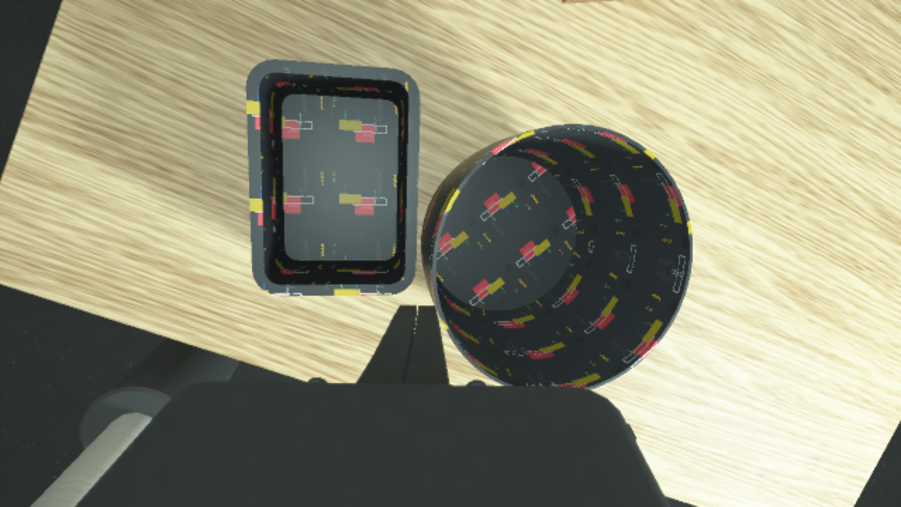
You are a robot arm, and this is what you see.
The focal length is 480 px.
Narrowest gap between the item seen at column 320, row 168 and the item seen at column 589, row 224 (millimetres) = 5
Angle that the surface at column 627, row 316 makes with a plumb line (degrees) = 2
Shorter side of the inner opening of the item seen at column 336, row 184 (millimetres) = 101
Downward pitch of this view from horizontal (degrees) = 76
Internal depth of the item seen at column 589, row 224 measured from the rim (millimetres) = 156
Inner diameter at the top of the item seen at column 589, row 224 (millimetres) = 185
